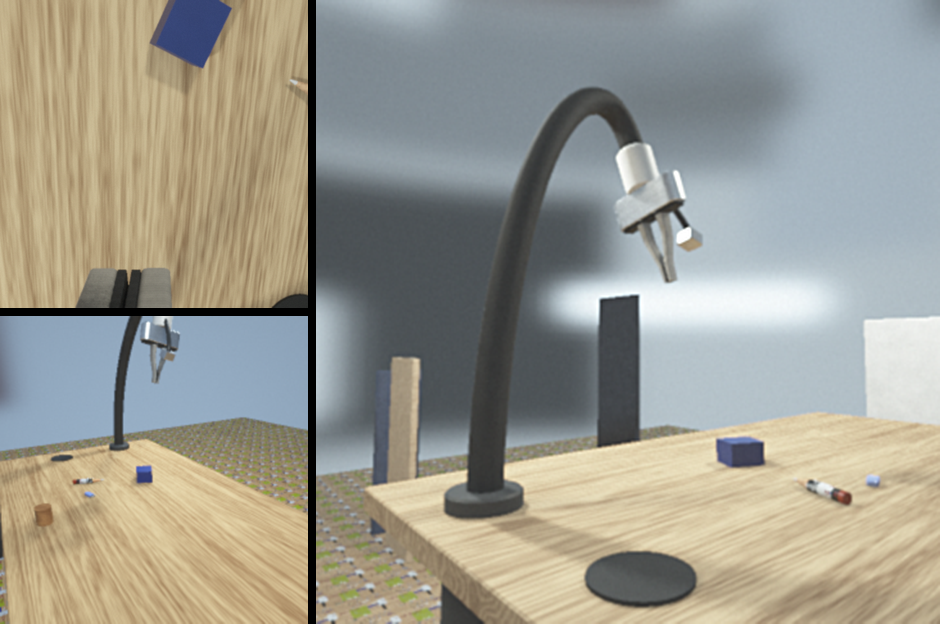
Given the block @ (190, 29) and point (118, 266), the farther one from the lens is point (118, 266).
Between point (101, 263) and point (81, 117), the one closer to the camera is point (81, 117).
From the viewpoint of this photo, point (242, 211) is 0.432 m away.
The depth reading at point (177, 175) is 0.401 m.
